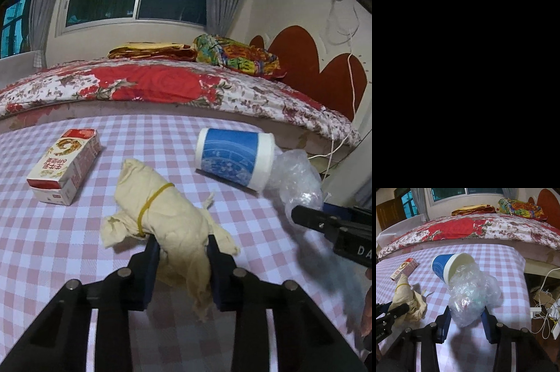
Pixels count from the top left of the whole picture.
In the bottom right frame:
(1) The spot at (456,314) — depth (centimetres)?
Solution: It's 10.1 centimetres away.
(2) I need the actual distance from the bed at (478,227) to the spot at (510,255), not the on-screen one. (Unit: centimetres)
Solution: Around 17.7 centimetres, point to point.
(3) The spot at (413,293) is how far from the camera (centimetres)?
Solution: Around 16.4 centimetres.
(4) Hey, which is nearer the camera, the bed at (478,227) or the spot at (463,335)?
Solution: Looks like the spot at (463,335).
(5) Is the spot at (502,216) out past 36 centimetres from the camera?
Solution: Yes
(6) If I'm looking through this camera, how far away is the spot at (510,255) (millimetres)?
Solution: 241 millimetres from the camera.
